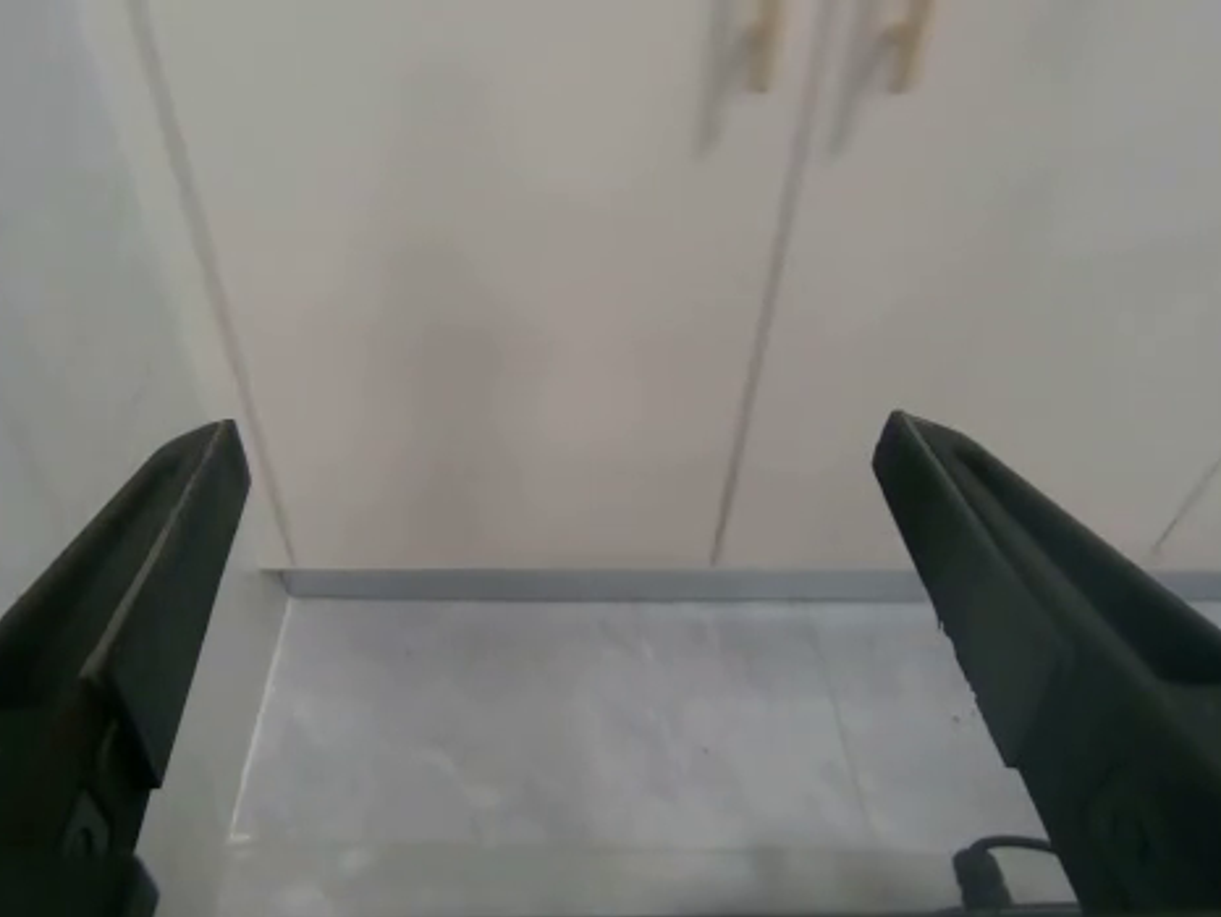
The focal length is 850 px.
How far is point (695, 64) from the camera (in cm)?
50.3
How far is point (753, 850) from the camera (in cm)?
74.0
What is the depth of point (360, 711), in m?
0.845
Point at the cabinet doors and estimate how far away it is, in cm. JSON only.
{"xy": [507, 263], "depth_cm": 59.8}
